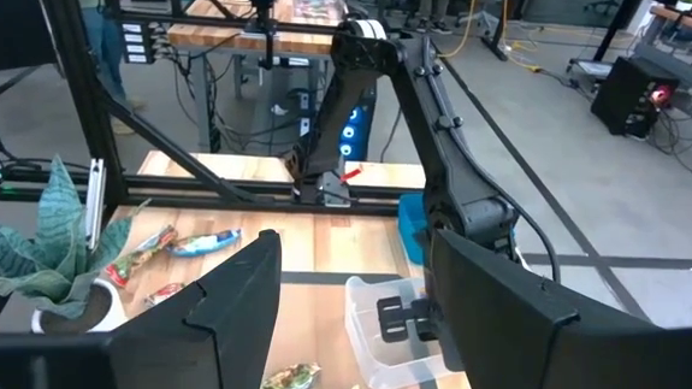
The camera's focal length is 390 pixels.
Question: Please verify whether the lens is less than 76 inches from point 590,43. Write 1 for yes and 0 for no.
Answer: 0

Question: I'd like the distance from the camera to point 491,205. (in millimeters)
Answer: 381 millimeters, roughly.

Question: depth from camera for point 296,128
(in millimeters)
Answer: Close to 2240 millimeters.

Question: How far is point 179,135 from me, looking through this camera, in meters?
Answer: It's 2.330 meters away.

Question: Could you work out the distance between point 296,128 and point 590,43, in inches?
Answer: They're about 171.6 inches apart.

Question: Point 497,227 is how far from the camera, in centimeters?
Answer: It's about 38.2 centimeters away.

